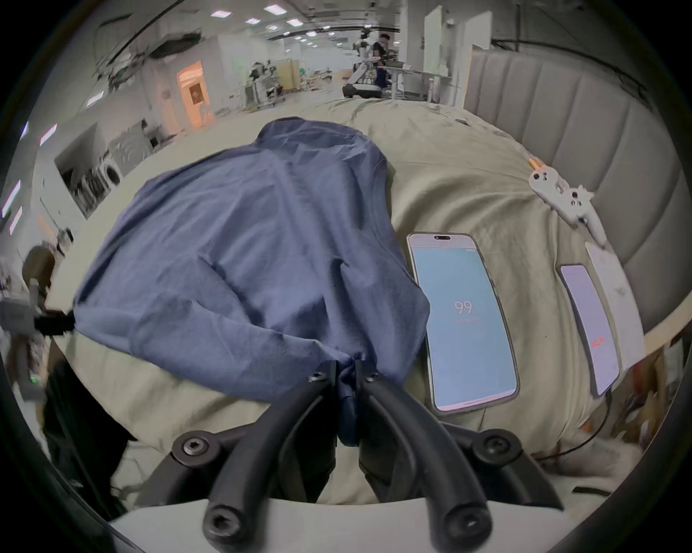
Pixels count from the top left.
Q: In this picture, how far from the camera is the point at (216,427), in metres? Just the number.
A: 0.104
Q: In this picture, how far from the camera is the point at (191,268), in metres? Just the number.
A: 0.163
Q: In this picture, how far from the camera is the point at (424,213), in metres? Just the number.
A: 0.203
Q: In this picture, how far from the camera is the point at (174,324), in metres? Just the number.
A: 0.133
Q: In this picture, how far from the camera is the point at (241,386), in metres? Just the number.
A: 0.111
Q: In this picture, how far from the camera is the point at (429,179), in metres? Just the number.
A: 0.242
